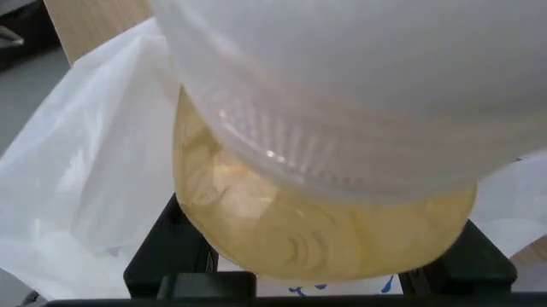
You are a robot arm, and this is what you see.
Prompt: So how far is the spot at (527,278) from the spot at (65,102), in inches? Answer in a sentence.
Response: A string stretched from the spot at (527,278) to the spot at (65,102) would measure 11 in.

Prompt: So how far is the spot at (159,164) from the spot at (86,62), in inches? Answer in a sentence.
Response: A string stretched from the spot at (159,164) to the spot at (86,62) would measure 2 in.

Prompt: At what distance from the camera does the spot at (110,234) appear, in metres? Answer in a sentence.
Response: In this image, the depth of the spot at (110,234) is roughly 0.13 m.

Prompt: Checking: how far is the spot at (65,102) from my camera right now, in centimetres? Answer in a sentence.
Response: Looking through the camera, the spot at (65,102) is about 12 cm away.

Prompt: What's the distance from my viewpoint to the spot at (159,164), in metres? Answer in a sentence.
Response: From the viewpoint of this photo, the spot at (159,164) is 0.15 m away.

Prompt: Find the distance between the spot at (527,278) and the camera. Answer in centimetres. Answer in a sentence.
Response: Seen from the camera, the spot at (527,278) lies at a depth of 19 cm.

